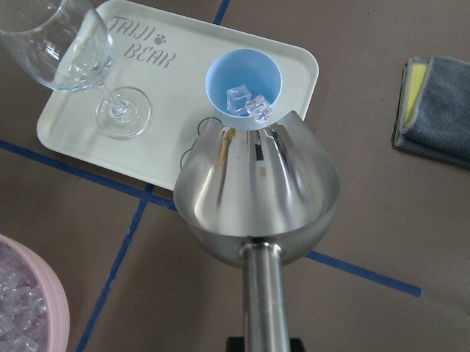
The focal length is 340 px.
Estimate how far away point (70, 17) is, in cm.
25.0
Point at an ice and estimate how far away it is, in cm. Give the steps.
Location: (239, 95)
Endpoints: (227, 100), (251, 99)
Span in pixels = sqrt((251 - 227)^2 + (100 - 99)^2) = 24 px
Physical span ≈ 2.7 cm
Distance = focal length * physical span / span in pixels = 340 * 2.7 / 24 = 38.3 cm
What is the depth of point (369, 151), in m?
0.401
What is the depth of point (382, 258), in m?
0.370
